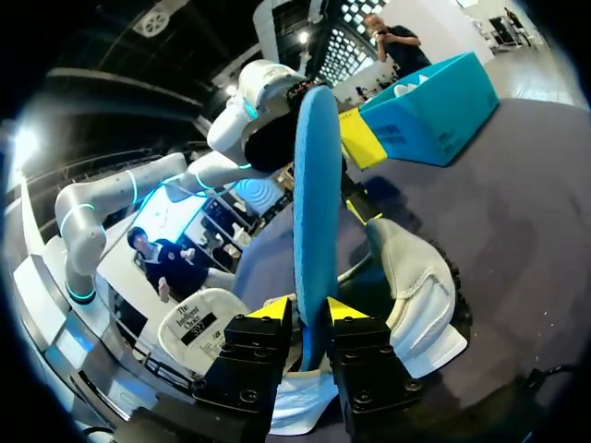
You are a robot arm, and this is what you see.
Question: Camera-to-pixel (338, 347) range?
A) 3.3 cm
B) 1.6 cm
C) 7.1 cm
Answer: C

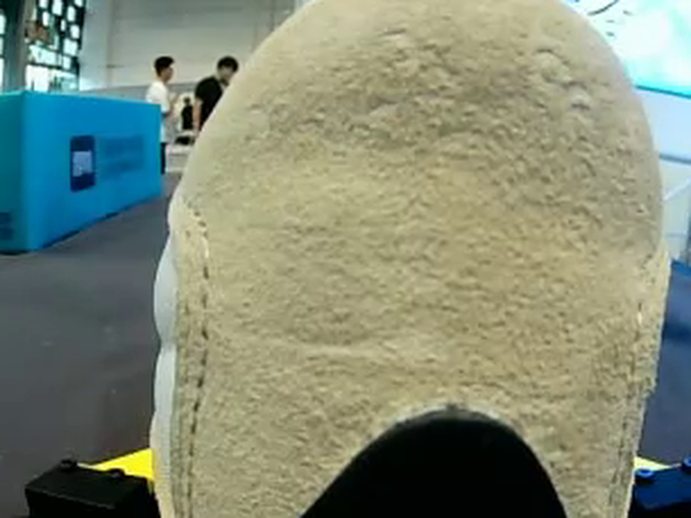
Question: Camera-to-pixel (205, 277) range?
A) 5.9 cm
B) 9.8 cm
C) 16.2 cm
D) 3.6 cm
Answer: A

